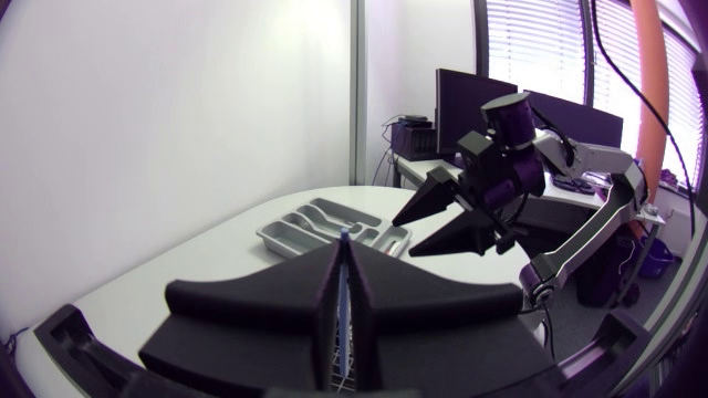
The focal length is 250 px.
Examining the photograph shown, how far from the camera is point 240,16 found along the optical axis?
689 mm

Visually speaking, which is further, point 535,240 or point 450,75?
point 535,240

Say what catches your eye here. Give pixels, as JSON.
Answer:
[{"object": "blue utensil", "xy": [344, 275]}]

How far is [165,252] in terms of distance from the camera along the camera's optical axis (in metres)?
0.61

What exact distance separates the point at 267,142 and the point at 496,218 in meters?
0.87

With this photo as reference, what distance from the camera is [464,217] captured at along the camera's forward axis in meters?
0.24

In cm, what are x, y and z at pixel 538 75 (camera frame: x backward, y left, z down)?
(-165.0, -180.1, -96.8)

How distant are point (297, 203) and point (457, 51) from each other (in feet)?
6.23

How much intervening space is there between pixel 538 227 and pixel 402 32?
2.21 m

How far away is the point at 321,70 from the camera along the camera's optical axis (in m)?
1.12

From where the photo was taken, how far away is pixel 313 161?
1.21 m

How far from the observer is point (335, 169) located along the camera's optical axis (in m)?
1.38

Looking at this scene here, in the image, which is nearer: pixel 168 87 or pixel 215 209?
pixel 168 87

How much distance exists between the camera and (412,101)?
6.917 ft

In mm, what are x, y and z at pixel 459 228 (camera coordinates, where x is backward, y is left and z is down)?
(-235, -119, 49)

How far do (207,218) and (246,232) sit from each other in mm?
161

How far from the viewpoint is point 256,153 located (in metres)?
0.91

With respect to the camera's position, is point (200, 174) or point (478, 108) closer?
point (200, 174)
